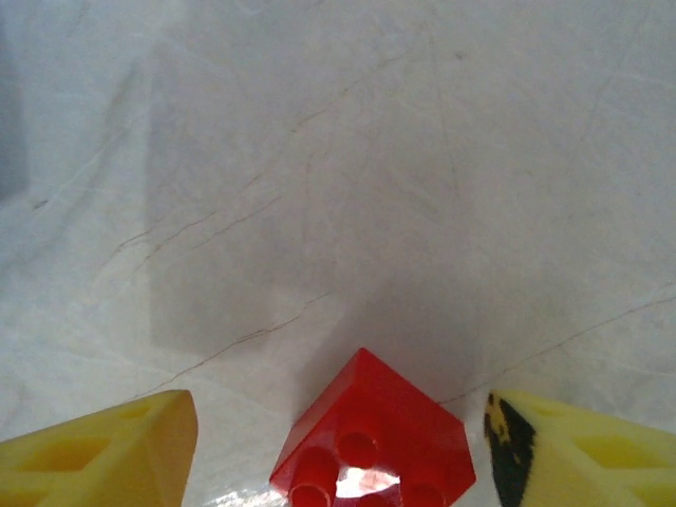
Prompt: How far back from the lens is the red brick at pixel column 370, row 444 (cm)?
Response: 7.8

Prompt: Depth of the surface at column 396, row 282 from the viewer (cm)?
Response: 9.6

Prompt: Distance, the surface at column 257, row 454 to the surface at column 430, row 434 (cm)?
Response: 5.2

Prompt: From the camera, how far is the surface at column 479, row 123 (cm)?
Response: 8.7

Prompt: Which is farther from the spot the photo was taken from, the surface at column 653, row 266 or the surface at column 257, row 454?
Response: surface at column 257, row 454

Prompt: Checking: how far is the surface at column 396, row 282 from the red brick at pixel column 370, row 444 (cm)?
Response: 3.5

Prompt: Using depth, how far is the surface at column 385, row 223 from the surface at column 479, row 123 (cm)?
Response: 2.9

